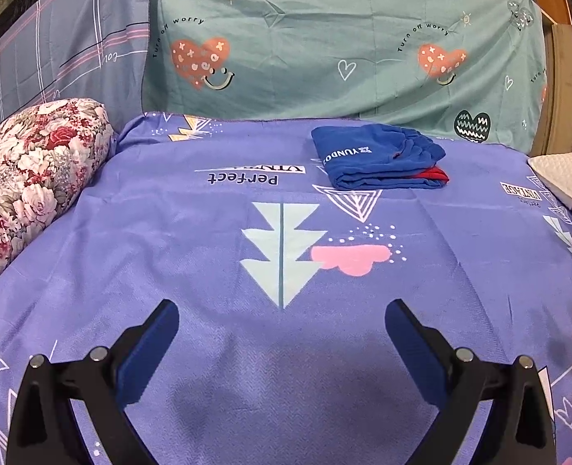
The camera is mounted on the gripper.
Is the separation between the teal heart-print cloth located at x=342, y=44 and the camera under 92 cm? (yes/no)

Yes.

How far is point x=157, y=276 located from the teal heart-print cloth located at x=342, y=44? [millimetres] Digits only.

573

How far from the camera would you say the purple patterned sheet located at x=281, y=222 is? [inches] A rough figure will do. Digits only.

12

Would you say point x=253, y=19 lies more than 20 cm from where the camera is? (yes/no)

Yes.

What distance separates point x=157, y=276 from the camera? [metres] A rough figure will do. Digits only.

0.24

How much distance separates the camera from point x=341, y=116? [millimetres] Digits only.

537

